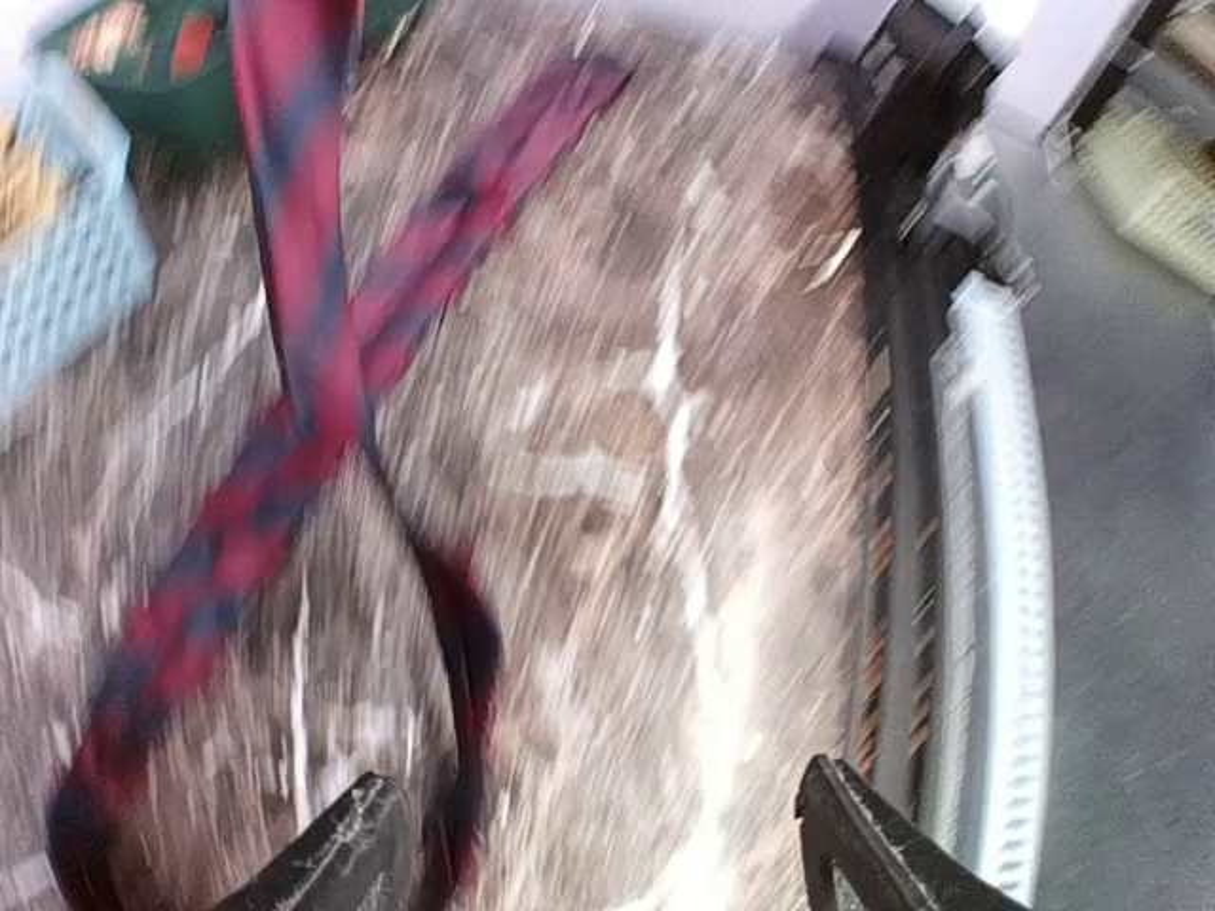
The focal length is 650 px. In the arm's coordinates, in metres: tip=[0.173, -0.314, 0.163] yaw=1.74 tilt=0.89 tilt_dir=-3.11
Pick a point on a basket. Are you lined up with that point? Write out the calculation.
Basket: pixel (78, 270)
Where the gripper would land if lowered vertically: (540, 779)
Gap right in the image ≈ -0.253 m
Gap up in the image ≈ 0.213 m
Image right, in the arm's axes = (cos(yaw), sin(yaw)) = (cos(1.74), sin(1.74)) = (-0.168, 0.986)
Image up, in the arm's axes = (-sin(yaw), cos(yaw)) = (-0.986, -0.168)
Move = gap right × image right + gap up × image up = -0.253 × (-0.168, 0.986) + 0.213 × (-0.986, -0.168) = (-0.168, -0.285) m
Target = tip + move = (0.173, -0.314) + (-0.168, -0.285) = (0.005, -0.599) m
Length of the move = √((-0.168)² + (-0.285)²) = 0.331 m
Lined up (within 0.02 m)? 0.331 ≥ 0.02, so no
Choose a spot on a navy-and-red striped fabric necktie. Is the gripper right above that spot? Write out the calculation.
Navy-and-red striped fabric necktie: pixel (179, 640)
Where the gripper would land if lowered vertically: (540, 779)
Gap right in the image ≈ -0.156 m
Gap up in the image ≈ 0.044 m
Image right, in the arm's axes = (cos(yaw), sin(yaw)) = (cos(1.74), sin(1.74)) = (-0.168, 0.986)
Image up, in the arm's axes = (-sin(yaw), cos(yaw)) = (-0.986, -0.168)
Move = gap right × image right + gap up × image up = -0.156 × (-0.168, 0.986) + 0.044 × (-0.986, -0.168) = (-0.017, -0.161) m
Target = tip + move = (0.173, -0.314) + (-0.017, -0.161) = (0.156, -0.475) m
Length of the move = √((-0.017)² + (-0.161)²) = 0.162 m
Lined up (within 0.02 m)? 0.162 ≥ 0.02, so no
